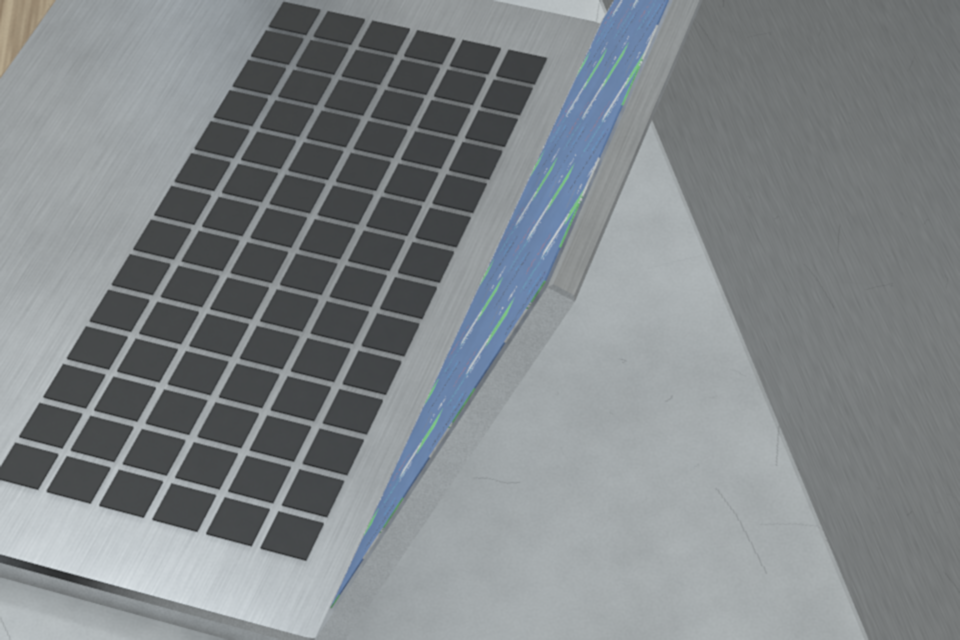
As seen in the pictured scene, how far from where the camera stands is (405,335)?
0.87 metres

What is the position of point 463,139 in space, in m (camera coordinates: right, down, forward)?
(-0.006, -0.068, 0.943)

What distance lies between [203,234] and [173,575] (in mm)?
156

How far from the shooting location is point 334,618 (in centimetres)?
76.6

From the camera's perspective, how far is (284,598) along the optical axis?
0.79 m

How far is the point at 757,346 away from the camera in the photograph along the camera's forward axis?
200.2 centimetres

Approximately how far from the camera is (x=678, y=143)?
2171 millimetres

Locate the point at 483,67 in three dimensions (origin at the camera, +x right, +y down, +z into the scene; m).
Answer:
(0.001, -0.099, 0.970)

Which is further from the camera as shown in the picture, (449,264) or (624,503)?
(449,264)

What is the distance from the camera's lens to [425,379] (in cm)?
85.7

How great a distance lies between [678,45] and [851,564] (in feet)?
3.93

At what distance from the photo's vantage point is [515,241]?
0.82 metres

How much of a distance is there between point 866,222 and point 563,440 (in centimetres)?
128.7

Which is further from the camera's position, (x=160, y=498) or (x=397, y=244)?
(x=397, y=244)

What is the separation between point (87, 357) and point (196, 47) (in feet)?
0.56

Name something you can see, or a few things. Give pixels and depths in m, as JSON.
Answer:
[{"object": "laptop", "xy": [287, 280], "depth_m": 0.889}]

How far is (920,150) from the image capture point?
7.102 ft

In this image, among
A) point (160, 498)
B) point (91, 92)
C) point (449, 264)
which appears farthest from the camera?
point (91, 92)
